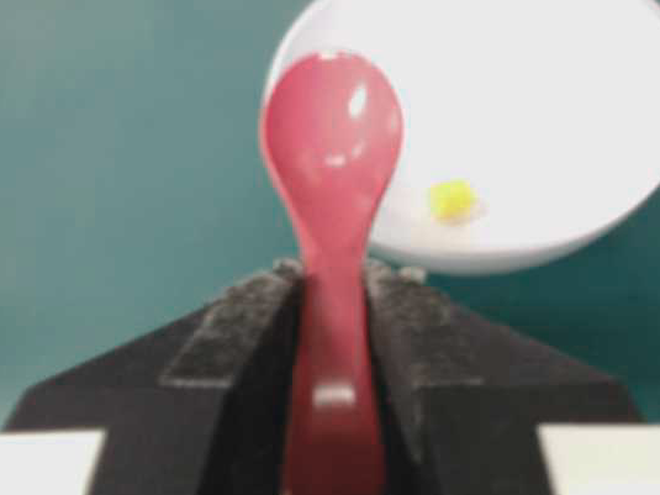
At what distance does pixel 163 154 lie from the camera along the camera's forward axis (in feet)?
1.229

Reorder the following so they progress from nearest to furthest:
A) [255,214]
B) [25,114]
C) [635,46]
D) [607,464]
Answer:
[607,464]
[635,46]
[255,214]
[25,114]

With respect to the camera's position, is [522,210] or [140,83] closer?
[522,210]

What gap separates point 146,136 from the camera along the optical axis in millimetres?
382

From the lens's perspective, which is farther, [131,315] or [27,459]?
[131,315]

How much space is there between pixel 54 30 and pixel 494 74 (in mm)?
237

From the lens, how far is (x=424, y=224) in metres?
0.326

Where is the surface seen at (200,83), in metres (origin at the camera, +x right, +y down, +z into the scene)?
(-0.064, -0.081, 0.399)

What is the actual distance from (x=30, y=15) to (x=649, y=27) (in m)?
0.321

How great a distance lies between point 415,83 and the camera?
0.353 meters

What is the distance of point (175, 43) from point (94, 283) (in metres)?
0.145

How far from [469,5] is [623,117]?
83 millimetres

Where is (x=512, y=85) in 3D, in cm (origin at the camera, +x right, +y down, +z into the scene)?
(8.1, -7.1, 35.3)

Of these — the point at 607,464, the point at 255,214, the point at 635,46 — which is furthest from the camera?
the point at 255,214

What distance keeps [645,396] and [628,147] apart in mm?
92

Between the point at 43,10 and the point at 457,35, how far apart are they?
0.235m

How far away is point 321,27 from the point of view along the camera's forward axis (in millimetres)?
321

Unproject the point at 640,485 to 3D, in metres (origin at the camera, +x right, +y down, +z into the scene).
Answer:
(0.028, 0.021, 0.070)

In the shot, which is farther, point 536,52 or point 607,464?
point 536,52

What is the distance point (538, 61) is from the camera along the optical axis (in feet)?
1.128

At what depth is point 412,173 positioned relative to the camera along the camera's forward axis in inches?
13.32

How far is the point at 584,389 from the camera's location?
8.4 cm

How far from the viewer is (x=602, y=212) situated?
27.9 cm
